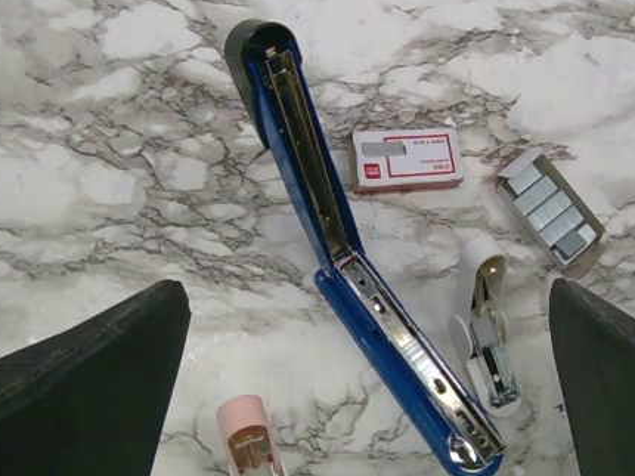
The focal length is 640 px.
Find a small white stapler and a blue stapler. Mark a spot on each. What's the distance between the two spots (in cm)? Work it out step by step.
Small white stapler: at (476, 324), depth ≈ 37.3 cm
Blue stapler: at (458, 430), depth ≈ 35.2 cm
Gap in the image plane ≈ 5.7 cm
Depth gap = 37.3 - 35.2 = 2.1 cm
Distance = sqrt(gap in the image plane^2 + depth gap^2) = sqrt(5.7^2 + 2.1^2) = 6.1 cm
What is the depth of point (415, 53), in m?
0.441
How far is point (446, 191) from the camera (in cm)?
41.6
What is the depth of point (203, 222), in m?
0.374
